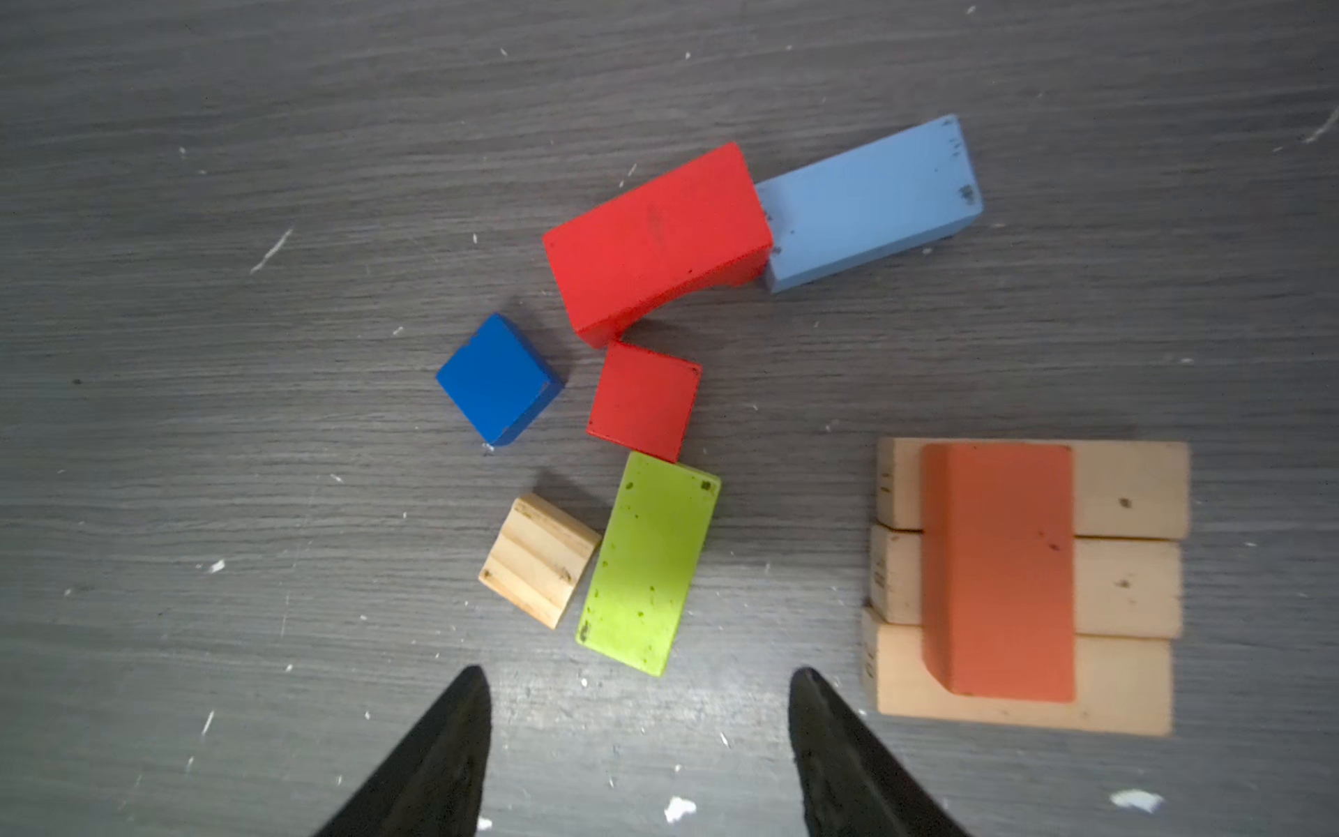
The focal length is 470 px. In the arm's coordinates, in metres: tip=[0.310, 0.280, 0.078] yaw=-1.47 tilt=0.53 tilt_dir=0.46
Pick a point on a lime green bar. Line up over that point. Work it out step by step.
Lime green bar: pixel (650, 566)
Going straight down, the gripper lands at: (675, 601)
Error right in the picture ≈ -0.008 m
Error up in the picture ≈ 0.009 m
Picture right, in the arm's axes = (cos(yaw), sin(yaw)) = (cos(-1.47), sin(-1.47)) = (0.101, -0.995)
Picture up, in the arm's axes = (-sin(yaw), cos(yaw)) = (0.995, 0.101)
Move = error right × picture right + error up × picture up = -0.008 × (0.101, -0.995) + 0.009 × (0.995, 0.101) = (0.008, 0.009) m
Target = tip + move = (0.310, 0.280) + (0.008, 0.009) = (0.318, 0.289) m
Length of the move = √(0.008² + 0.009²) = 0.012 m
Lined up before the move (within 0.02 m)? 0.012 < 0.02, so yes
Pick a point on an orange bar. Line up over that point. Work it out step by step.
Orange bar: pixel (999, 573)
Going straight down, the gripper lands at: (675, 601)
Error right in the picture ≈ 0.082 m
Error up in the picture ≈ 0.015 m
Picture right, in the arm's axes = (cos(yaw), sin(yaw)) = (cos(-1.47), sin(-1.47)) = (0.101, -0.995)
Picture up, in the arm's axes = (-sin(yaw), cos(yaw)) = (0.995, 0.101)
Move = error right × picture right + error up × picture up = 0.082 × (0.101, -0.995) + 0.015 × (0.995, 0.101) = (0.023, -0.080) m
Target = tip + move = (0.310, 0.280) + (0.023, -0.080) = (0.333, 0.200) m
Length of the move = √(0.023² + (-0.080)²) = 0.083 m
Lined up before the move (within 0.02 m)? 0.083 ≥ 0.02, so no
